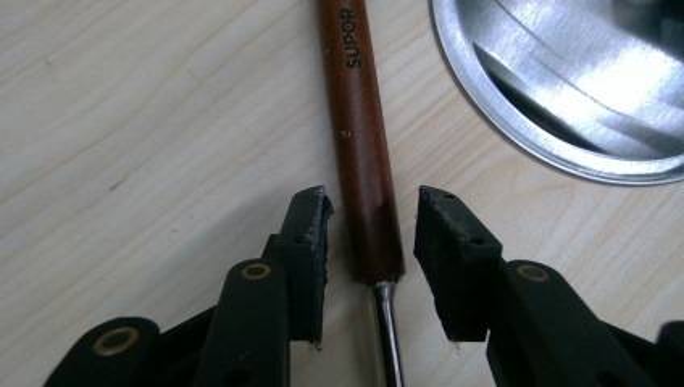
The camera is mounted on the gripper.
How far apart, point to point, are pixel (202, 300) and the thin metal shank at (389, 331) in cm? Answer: 6.3 cm
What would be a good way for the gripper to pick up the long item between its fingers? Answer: Close the fingers gently on both sides of the handle, then lift it straight up.
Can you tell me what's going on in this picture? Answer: A black two-fingered gripper is poised around a tool with a brown handle and a thin metal rod, lying on a pale wood-grain surface near a round, shiny metal object.
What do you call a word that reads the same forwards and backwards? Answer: A palindrome
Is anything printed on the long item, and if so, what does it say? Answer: Yes, "SUPOR" in dark letters
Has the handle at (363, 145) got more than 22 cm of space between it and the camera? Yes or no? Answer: No
